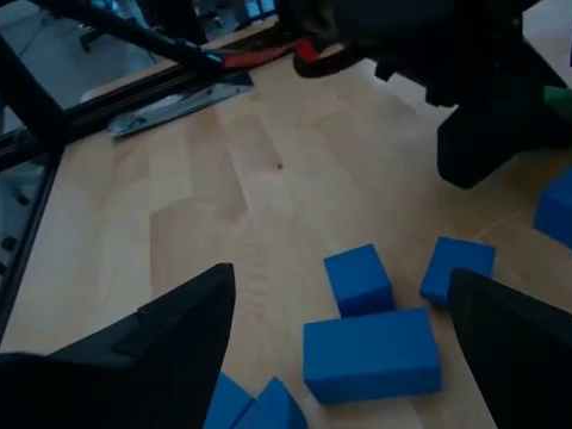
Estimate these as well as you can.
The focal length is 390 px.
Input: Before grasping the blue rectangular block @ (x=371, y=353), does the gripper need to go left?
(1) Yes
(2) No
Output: 2
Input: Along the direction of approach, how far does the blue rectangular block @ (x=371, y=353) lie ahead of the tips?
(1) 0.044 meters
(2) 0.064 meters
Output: 1
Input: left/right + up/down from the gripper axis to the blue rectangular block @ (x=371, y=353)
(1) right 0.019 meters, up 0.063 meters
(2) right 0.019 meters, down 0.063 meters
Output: 2
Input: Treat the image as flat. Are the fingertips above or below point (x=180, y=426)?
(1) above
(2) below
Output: 1
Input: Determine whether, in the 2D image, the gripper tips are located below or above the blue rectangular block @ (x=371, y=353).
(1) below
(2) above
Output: 2
